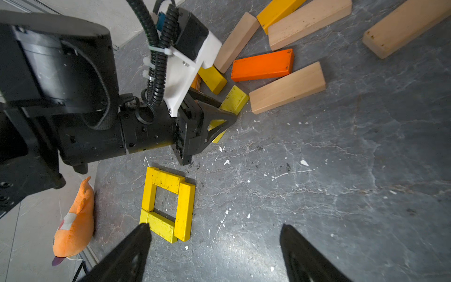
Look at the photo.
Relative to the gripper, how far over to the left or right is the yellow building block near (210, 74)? Estimate: 1.5 centimeters to the left.
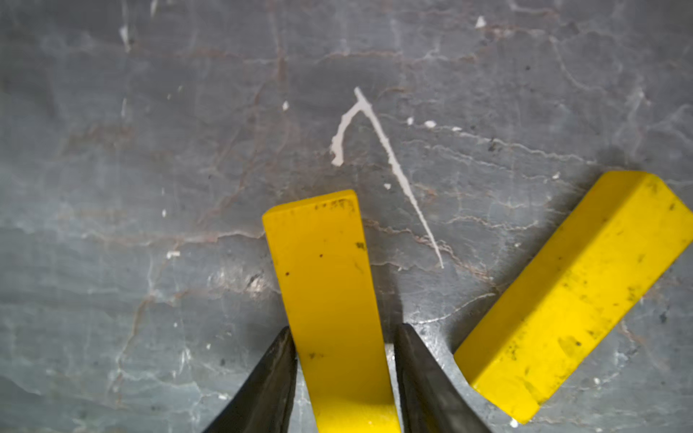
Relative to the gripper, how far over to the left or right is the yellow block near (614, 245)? Estimate: 9.0 centimeters to the right.
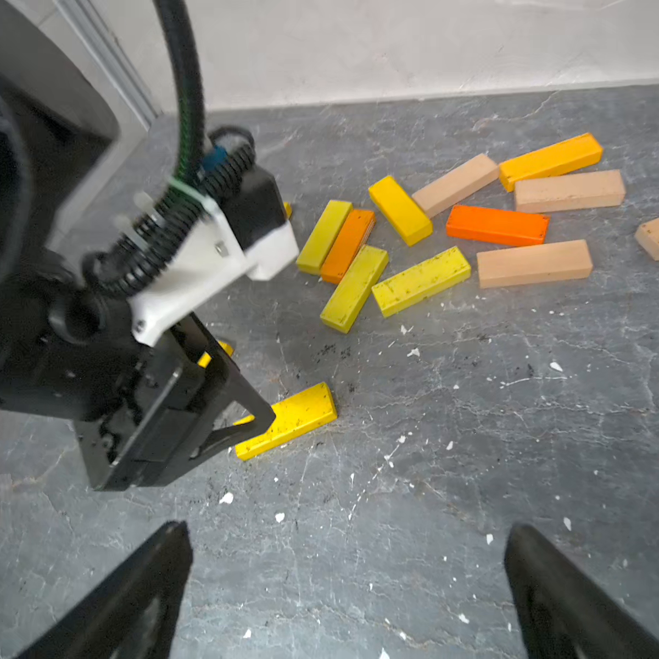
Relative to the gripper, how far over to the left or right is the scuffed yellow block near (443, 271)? Estimate: 8.2 centimeters to the right.
